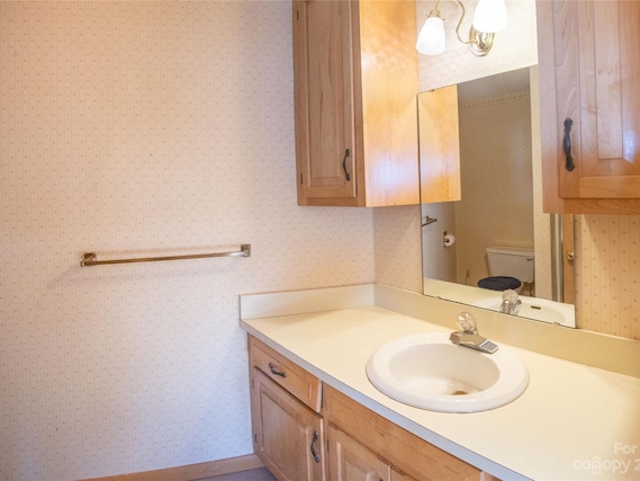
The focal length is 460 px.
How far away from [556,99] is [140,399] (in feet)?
6.29

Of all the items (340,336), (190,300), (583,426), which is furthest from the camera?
(190,300)

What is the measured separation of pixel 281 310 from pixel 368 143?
2.92 feet

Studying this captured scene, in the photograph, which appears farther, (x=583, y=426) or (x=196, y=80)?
(x=196, y=80)

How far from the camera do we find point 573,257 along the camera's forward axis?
1.37m

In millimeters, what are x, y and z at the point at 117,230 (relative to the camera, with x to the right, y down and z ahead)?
(-865, -43, 1935)

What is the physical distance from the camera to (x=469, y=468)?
3.10 ft

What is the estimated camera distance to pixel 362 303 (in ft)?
7.32

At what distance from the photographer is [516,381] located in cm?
118

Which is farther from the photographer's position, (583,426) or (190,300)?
(190,300)

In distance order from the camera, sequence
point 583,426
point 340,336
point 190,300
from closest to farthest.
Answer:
point 583,426 → point 340,336 → point 190,300

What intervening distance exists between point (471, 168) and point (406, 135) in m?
0.29

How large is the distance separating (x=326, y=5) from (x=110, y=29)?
92 centimetres

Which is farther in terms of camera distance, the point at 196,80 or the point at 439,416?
the point at 196,80

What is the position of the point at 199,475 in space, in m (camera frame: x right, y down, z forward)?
(-0.55, 1.07, 2.06)

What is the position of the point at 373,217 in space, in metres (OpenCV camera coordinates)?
(0.26, -0.11, 2.25)

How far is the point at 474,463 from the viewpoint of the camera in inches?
36.2

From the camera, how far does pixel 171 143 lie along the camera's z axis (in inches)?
78.5

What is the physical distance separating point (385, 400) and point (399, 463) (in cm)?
15

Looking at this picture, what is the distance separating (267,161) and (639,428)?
1.66 m

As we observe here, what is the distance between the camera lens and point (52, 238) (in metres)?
1.87

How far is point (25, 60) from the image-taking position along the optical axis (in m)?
1.84

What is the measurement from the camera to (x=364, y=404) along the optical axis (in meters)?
1.22
